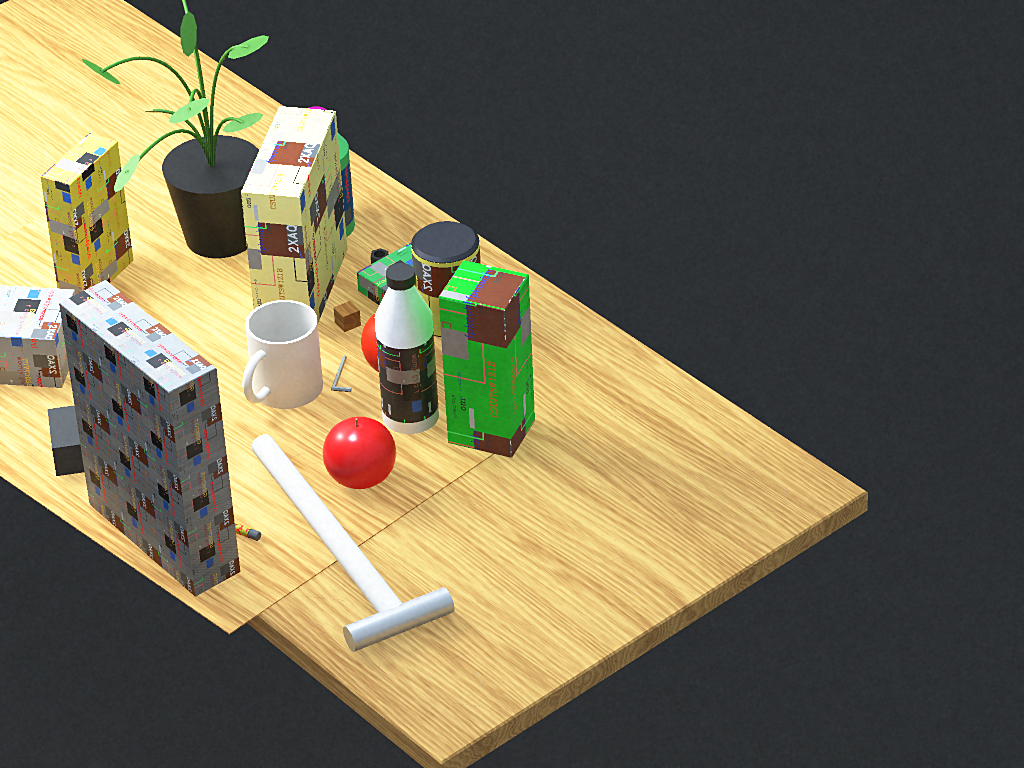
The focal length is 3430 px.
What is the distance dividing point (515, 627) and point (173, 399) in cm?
41.2

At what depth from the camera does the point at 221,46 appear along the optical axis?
5.871m

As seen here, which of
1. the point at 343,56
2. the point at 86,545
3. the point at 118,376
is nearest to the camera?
the point at 118,376

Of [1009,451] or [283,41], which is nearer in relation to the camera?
[1009,451]

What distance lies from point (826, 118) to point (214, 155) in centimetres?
199.3

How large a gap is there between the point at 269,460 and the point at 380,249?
394mm

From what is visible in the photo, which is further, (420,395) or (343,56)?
(343,56)

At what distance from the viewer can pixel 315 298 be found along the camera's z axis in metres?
3.760

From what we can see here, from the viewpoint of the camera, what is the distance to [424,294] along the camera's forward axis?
12.229 ft

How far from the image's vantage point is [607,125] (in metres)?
5.643

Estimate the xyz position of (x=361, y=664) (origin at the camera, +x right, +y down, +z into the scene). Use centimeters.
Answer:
(-14.7, 27.5, 336.0)

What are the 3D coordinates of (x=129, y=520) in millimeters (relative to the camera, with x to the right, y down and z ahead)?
(-389, 139, 3492)

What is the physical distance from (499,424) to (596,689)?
1111 millimetres

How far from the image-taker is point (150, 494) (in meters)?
3.420

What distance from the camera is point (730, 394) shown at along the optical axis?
508.7 centimetres

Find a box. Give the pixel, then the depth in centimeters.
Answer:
[87,215], 377.3 centimeters

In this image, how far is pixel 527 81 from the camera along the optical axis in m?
5.752

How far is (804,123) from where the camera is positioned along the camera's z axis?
5.626 m
